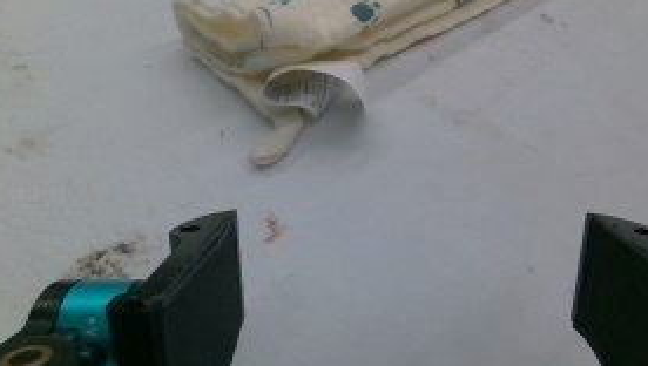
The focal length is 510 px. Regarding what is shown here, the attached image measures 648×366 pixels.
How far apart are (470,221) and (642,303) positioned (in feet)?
0.312

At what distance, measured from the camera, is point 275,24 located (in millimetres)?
193

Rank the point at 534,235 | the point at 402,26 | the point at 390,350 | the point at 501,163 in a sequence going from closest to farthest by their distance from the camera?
the point at 390,350 → the point at 534,235 → the point at 501,163 → the point at 402,26

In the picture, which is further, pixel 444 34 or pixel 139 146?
pixel 444 34

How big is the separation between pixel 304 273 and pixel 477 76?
12.9 centimetres

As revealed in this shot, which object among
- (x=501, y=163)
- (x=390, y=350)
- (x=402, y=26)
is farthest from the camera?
(x=402, y=26)

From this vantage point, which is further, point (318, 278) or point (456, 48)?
point (456, 48)

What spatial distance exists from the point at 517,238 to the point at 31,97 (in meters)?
0.203

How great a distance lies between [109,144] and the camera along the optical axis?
0.663ft

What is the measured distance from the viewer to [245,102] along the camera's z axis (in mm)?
219

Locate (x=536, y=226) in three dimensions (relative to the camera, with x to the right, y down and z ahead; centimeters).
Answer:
(7.3, 1.5, 17.0)

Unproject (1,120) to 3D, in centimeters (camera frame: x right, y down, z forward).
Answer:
(-12.9, -2.4, 21.3)

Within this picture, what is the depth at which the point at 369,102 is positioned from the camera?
218mm

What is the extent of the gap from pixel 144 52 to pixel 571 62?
200 mm

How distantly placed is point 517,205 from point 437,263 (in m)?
0.041

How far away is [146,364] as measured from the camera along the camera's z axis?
6.9 cm

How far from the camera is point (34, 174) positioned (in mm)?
190

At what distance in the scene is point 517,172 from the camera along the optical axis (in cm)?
18.8

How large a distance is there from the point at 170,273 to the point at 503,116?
17.0cm

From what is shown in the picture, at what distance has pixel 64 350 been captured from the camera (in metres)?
0.066

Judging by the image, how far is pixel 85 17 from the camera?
267 millimetres

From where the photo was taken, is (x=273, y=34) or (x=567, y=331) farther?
(x=273, y=34)

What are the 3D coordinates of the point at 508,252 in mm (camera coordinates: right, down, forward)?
(61, 23, 163)
